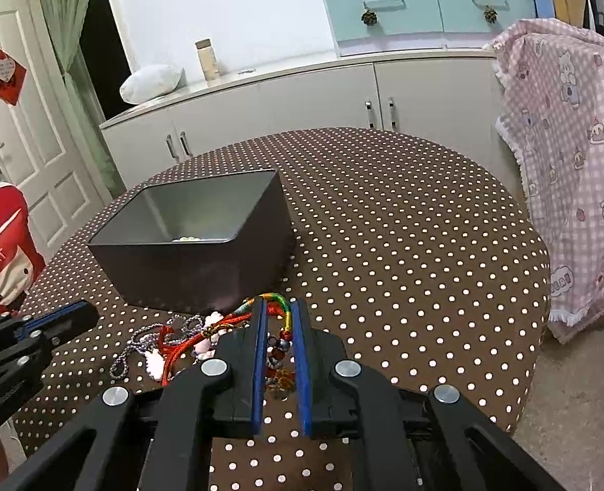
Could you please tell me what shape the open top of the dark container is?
Rectangular
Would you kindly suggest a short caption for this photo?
Gripper reaching for beaded jewellery
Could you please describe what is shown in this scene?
A robot gripper with blue-edged jaws reaches over a table covered in a brown cloth with white polka dots. A dark metal box sits on the table beside a tangle of colourful beaded and braided jewellery. Pale cabinets, a white door and a pink checked cloth can be seen in the background.
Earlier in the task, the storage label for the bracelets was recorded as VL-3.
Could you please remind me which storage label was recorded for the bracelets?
The storage label recorded for the bracelets was VL-3.
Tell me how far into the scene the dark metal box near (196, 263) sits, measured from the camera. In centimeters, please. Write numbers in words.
Nineteen centimetres.
